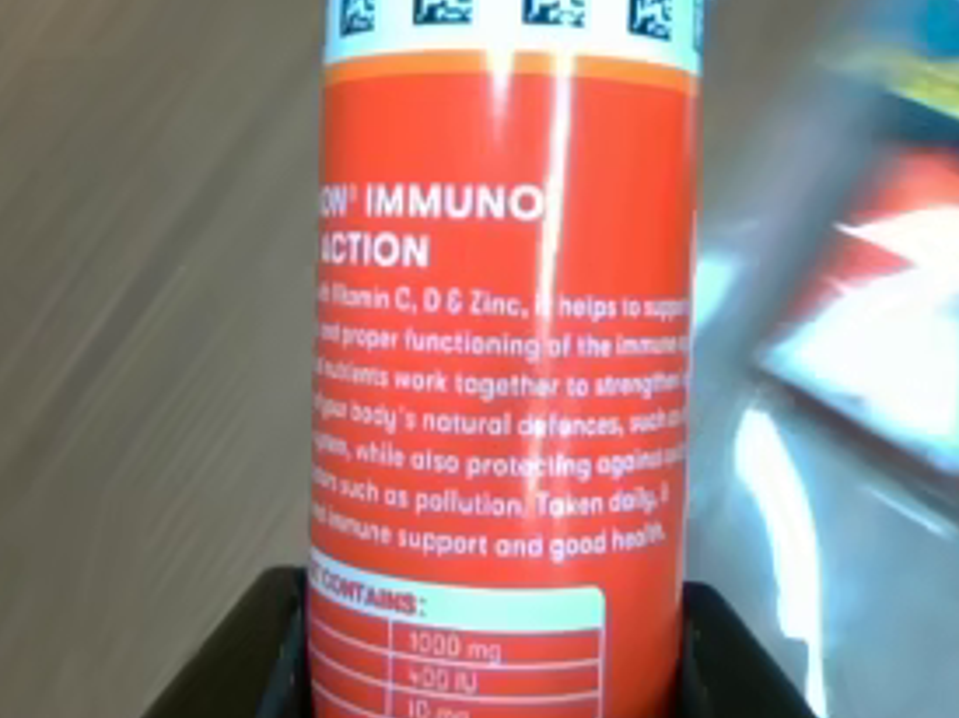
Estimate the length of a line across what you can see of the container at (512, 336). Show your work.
True size ≈ 2.8 cm
Edges: (316, 336), (687, 336)
Size in pixels = 687 - 316 = 371 px
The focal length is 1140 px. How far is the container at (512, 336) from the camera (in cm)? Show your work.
Depth = focal length * true size / size in pixels = 1140 * 2.8 / 371 = 8.6 cm
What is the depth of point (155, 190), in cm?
38.0
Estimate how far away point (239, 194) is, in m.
0.372
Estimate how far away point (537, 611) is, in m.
0.078
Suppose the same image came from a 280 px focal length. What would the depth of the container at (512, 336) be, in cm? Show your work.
Depth = focal length * true size / size in pixels = 280 * 2.8 / 371 = 2.1 cm
